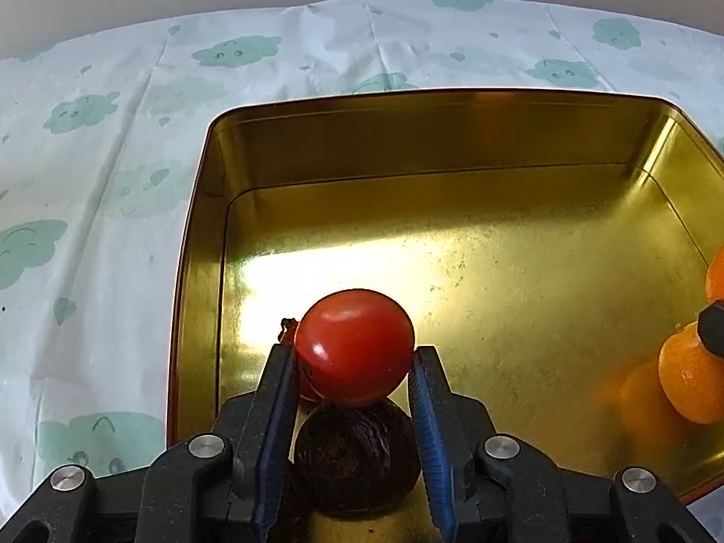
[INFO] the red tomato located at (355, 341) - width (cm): 2.9
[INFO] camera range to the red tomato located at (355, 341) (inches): 4.2
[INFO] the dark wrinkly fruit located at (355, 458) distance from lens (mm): 120
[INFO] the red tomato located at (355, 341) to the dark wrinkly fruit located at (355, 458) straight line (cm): 3.9
